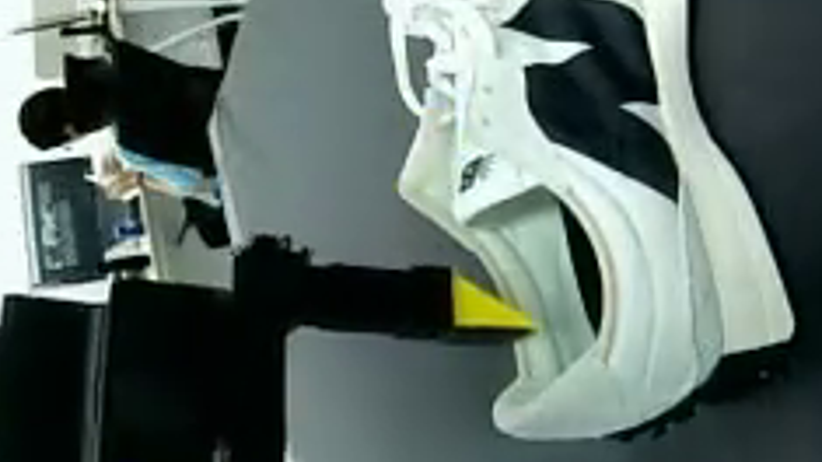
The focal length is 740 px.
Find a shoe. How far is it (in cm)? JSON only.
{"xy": [575, 180], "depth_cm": 26.3}
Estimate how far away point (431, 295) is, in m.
0.253
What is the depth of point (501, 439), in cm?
49.8
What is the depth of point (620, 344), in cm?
25.1
